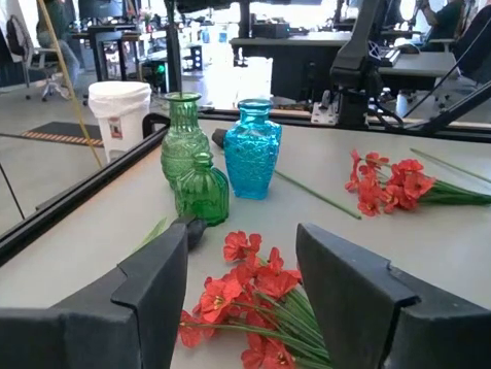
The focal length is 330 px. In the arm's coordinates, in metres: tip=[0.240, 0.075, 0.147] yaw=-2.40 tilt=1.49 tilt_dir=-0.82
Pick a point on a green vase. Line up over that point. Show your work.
Green vase: at (203, 187)
Where the gripper would land: below the image
Offset right in the image ~ -0.025 m
Offset up in the image ~ 0.266 m
Image right, in the arm's axes = (cos(yaw), sin(yaw)) = (cos(-2.40), sin(-2.40)) = (-0.737, -0.675)
Image up, in the arm's axes = (-sin(yaw), cos(yaw)) = (0.675, -0.737)
Move = offset right * image right + offset up * image up = -0.025 * (-0.737, -0.675) + 0.266 * (0.675, -0.737) = (0.198, -0.179) m
Target = tip + move = (0.240, 0.075) + (0.198, -0.179) = (0.438, -0.104) m
Length of the move = sqrt(0.198**2 + (-0.179)**2) = 0.267 m
Lined up to begin with (within 0.02 m)? 0.267 >= 0.02, so no
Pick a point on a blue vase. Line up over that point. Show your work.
Blue vase: at (253, 137)
Where the gripper would land: below the image
Offset right in the image ~ 0.039 m
Offset up in the image ~ 0.316 m
Image right, in the arm's axes = (cos(yaw), sin(yaw)) = (cos(-2.40), sin(-2.40)) = (-0.737, -0.675)
Image up, in the arm's axes = (-sin(yaw), cos(yaw)) = (0.675, -0.737)
Move = offset right * image right + offset up * image up = 0.039 * (-0.737, -0.675) + 0.316 * (0.675, -0.737) = (0.185, -0.259) m
Target = tip + move = (0.240, 0.075) + (0.185, -0.259) = (0.425, -0.184) m
Length of the move = sqrt(0.185**2 + (-0.259)**2) = 0.318 m
Lined up to begin with (within 0.02 m)? 0.318 >= 0.02, so no
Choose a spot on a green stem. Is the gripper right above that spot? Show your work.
Green stem: at (313, 193)
Where the gripper would land: below the image
Offset right in the image ~ 0.128 m
Offset up in the image ~ 0.335 m
Image right, in the arm's axes = (cos(yaw), sin(yaw)) = (cos(-2.40), sin(-2.40)) = (-0.737, -0.675)
Image up, in the arm's axes = (-sin(yaw), cos(yaw)) = (0.675, -0.737)
Move = offset right * image right + offset up * image up = 0.128 * (-0.737, -0.675) + 0.335 * (0.675, -0.737) = (0.132, -0.333) m
Target = tip + move = (0.240, 0.075) + (0.132, -0.333) = (0.372, -0.258) m
Length of the move = sqrt(0.132**2 + (-0.333)**2) = 0.358 m
Lined up (within 0.02 m)? 0.358 >= 0.02, so no
